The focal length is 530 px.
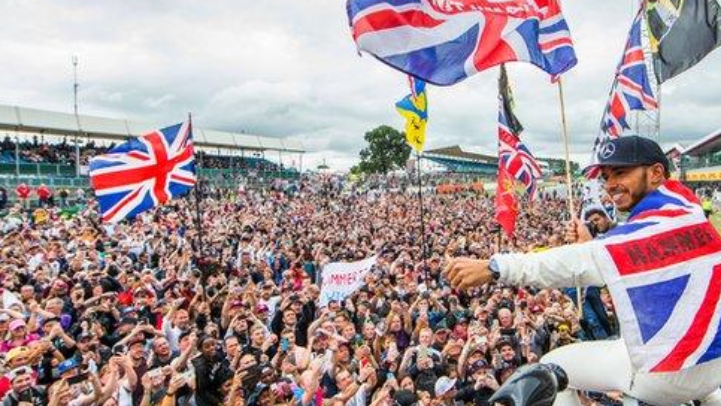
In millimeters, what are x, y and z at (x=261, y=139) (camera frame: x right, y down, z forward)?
(-9095, -5928, 49749)

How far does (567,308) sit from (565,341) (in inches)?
89.2

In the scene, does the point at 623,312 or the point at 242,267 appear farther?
the point at 242,267

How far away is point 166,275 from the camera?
12.3 metres

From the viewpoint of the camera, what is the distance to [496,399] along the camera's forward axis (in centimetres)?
199

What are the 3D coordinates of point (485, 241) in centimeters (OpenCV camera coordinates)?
(462, 140, 1909)

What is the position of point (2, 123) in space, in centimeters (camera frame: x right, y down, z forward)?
(-1835, -413, 2844)

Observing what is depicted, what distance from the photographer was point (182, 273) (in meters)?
12.7

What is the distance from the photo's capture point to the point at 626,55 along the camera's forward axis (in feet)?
25.3

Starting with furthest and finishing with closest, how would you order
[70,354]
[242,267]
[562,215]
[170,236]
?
1. [562,215]
2. [170,236]
3. [242,267]
4. [70,354]

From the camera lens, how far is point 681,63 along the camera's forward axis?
24.2 feet

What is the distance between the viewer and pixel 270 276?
12.9m

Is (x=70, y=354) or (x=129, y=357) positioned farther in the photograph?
(x=70, y=354)

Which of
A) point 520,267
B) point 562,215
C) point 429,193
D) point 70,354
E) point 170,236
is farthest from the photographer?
point 429,193

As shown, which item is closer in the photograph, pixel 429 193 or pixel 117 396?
pixel 117 396

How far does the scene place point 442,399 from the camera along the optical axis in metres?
5.79

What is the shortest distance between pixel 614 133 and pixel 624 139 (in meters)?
6.16

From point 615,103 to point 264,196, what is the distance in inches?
1302

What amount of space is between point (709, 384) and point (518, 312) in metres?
7.00

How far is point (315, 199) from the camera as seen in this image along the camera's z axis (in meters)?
38.7

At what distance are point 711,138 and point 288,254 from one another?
7401cm

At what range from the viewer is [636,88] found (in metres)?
7.58

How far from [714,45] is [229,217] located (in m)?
21.9
